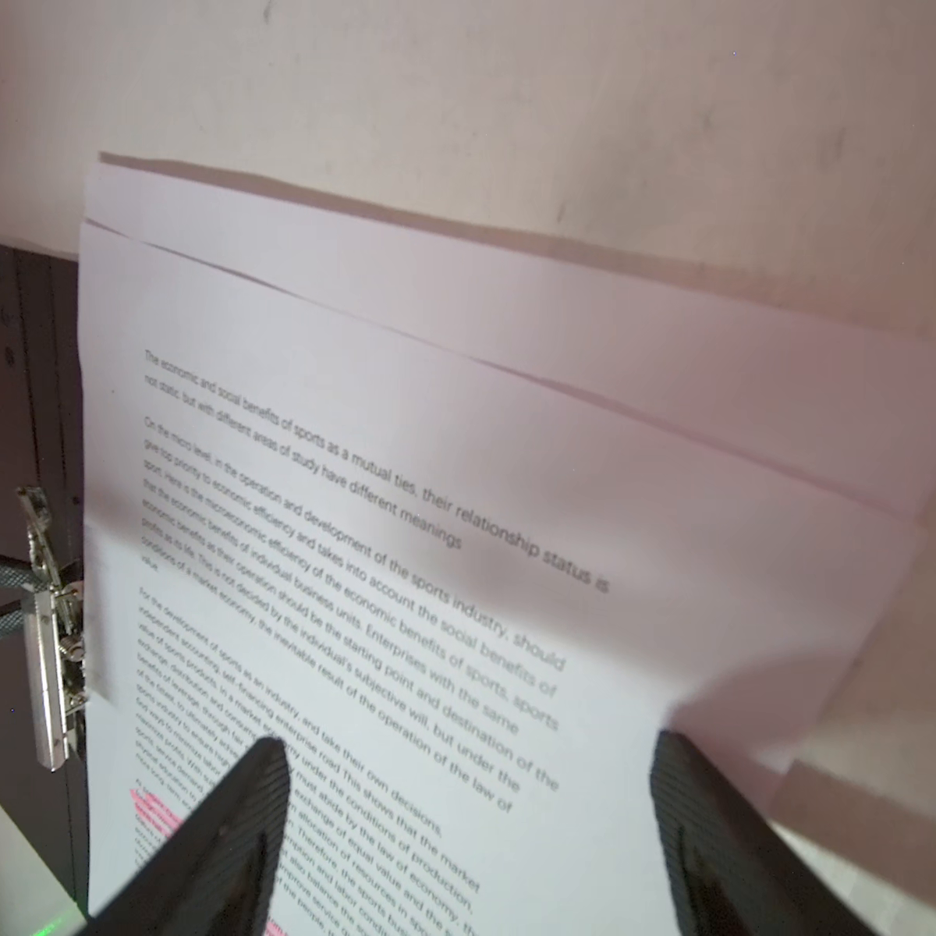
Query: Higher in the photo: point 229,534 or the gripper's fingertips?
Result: point 229,534
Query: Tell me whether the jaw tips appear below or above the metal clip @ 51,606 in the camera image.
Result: below
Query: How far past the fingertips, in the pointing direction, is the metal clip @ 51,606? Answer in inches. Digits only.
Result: 3.9
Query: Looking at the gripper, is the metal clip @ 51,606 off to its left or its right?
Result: left
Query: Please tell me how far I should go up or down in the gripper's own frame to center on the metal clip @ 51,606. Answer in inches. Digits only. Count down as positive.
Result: 2.0
